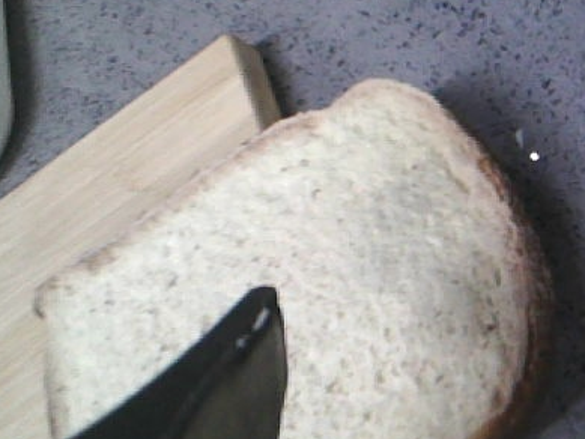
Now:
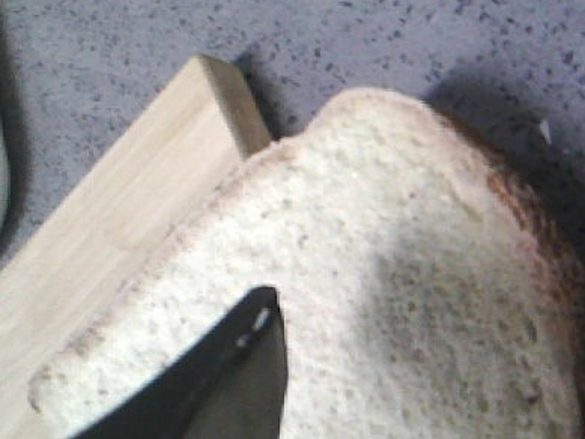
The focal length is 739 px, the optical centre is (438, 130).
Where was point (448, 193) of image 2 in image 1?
[444, 169]
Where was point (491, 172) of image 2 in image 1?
[481, 156]
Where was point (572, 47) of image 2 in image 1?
[550, 76]
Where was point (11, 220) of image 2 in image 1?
[7, 158]
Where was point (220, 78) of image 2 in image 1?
[244, 57]
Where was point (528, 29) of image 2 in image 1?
[517, 57]
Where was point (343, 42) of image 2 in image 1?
[357, 44]
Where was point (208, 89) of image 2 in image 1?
[233, 64]
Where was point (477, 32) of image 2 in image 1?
[474, 53]
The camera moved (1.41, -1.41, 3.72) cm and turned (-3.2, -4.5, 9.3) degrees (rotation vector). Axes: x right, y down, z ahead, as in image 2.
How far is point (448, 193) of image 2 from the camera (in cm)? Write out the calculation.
Same point in image 1: (444, 169)
Lens distortion: small
Without the rotation = (444, 169) rotated by (3.2, 4.5, -9.3) degrees = (505, 122)
Disparity in y = 122 - 193 = -71 px
Pixels from centre = 122 - 130 = -8 px
Depth = (focal length * move down - pixels from centre * move ahead) / disparity = (739 * (-1.41) - (-8) * 3.72) / (-71) = (-1041.99 - (-29.76)) / (-71) = -1012.23 / (-71) = 14.3 cm
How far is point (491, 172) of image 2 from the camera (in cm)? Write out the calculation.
Same point in image 1: (481, 156)
Lens distortion: small
Without the rotation = (481, 156) rotated by (3.2, 4.5, -9.3) degrees = (540, 103)
Disparity in y = 103 - 172 = -69 px
Pixels from centre = 103 - 130 = -27 px
Depth = (focal length * move down - pixels from centre * move ahead) / disparity = (739 * (-1.41) - (-27) * 3.72) / (-69) = (-1041.99 - (-100.44)) / (-69) = -941.55 / (-69) = 13.6 cm
